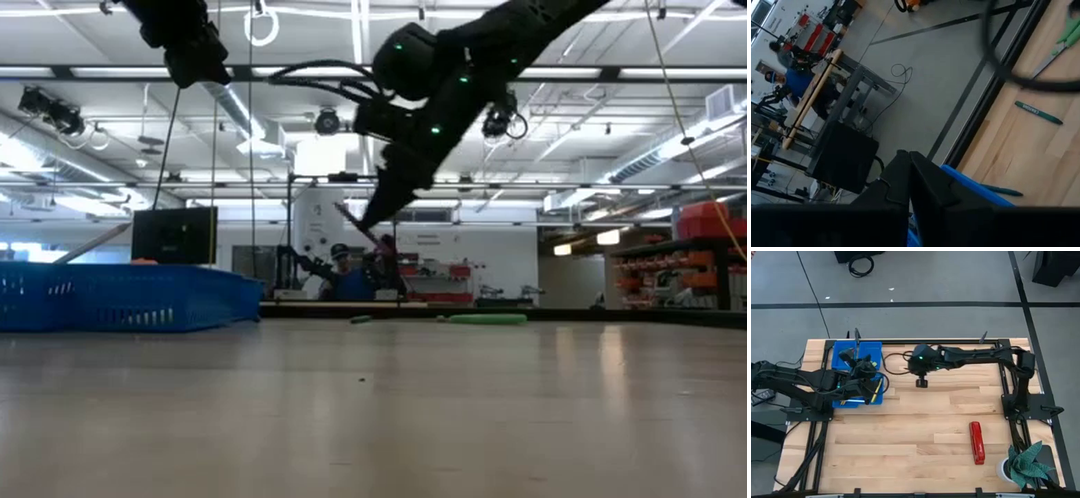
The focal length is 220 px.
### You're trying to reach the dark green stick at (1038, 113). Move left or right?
Right.

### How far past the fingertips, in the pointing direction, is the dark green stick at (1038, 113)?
24.7 centimetres.

